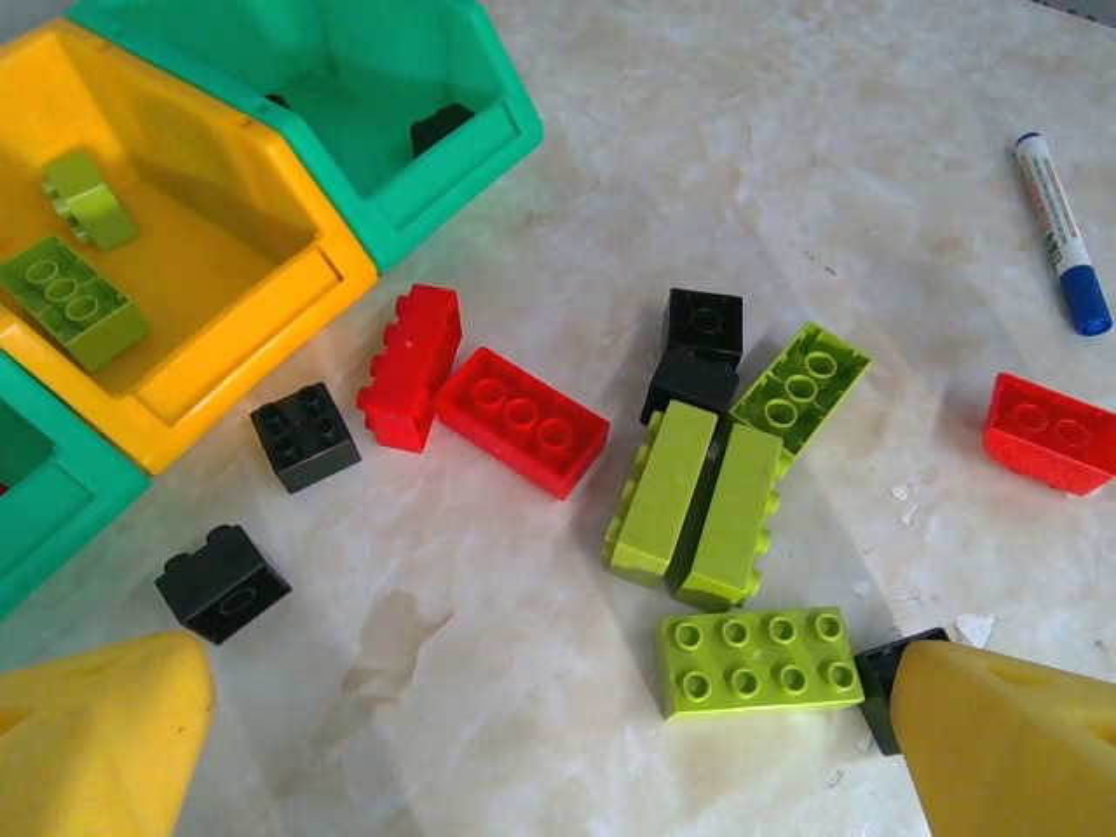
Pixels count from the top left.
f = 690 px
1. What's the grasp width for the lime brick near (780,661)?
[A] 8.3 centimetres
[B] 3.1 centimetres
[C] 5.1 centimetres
B
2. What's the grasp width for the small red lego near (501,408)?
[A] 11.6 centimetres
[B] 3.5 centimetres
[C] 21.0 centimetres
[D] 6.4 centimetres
B
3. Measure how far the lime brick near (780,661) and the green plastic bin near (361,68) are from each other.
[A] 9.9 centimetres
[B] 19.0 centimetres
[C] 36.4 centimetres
C
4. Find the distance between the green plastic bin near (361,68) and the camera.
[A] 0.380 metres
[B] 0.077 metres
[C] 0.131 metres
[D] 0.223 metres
A
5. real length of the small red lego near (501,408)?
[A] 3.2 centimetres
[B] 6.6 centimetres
B
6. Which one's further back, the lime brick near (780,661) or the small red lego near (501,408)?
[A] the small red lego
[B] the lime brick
A
